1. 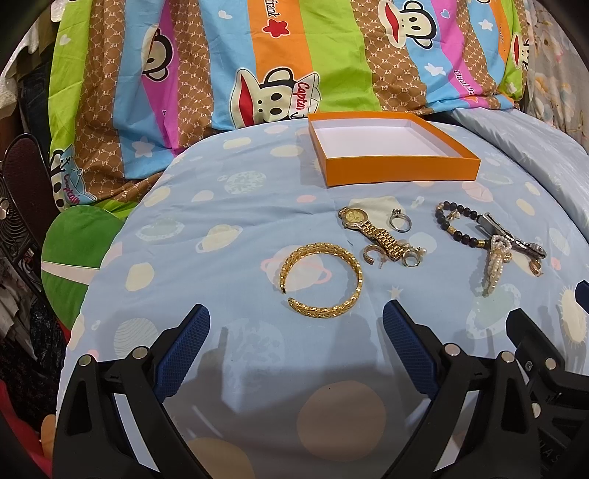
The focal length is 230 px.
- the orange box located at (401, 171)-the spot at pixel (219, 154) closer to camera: The orange box located at (401, 171).
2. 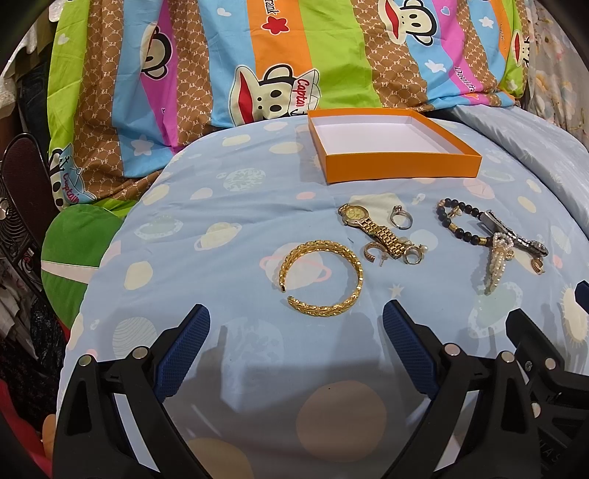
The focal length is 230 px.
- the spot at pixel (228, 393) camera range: 104 millimeters.
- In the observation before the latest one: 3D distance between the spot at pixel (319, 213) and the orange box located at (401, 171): 106 millimeters.
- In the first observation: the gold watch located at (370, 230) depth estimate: 180 millimeters.
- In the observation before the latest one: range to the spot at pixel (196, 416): 94 millimeters.
